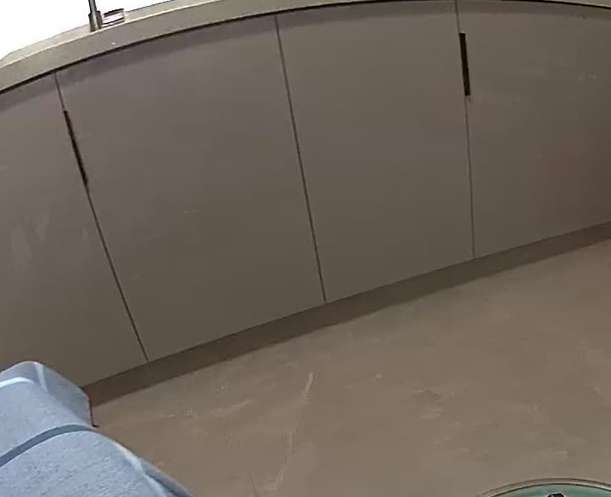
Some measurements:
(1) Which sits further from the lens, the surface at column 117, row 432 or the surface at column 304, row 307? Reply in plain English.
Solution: Looks like the surface at column 304, row 307.
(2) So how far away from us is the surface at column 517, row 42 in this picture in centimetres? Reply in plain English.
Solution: The surface at column 517, row 42 sits about 112.5 centimeters away.
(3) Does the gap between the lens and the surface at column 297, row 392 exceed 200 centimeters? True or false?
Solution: False
